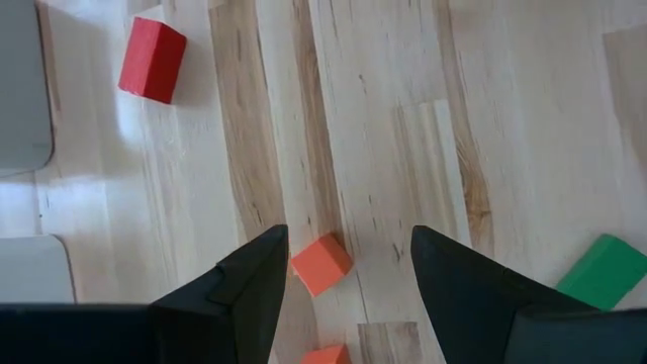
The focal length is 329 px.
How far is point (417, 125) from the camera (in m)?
0.227
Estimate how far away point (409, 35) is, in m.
0.227
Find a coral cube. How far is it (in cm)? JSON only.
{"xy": [322, 264], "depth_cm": 21.8}
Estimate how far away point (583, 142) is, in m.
0.201
